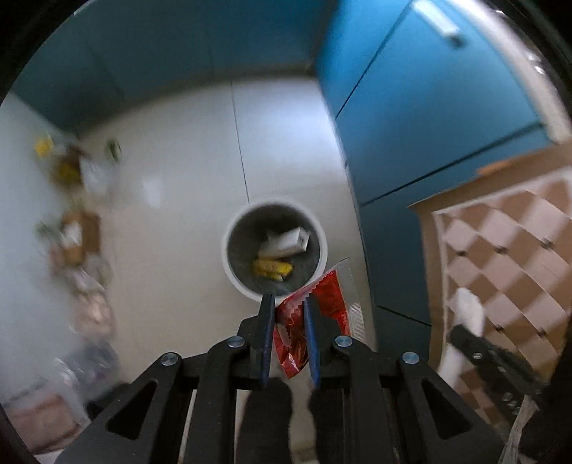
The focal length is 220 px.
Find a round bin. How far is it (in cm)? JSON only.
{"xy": [279, 216], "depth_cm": 57.8}
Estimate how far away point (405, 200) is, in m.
0.447
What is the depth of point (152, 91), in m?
0.632
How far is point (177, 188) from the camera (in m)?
0.716
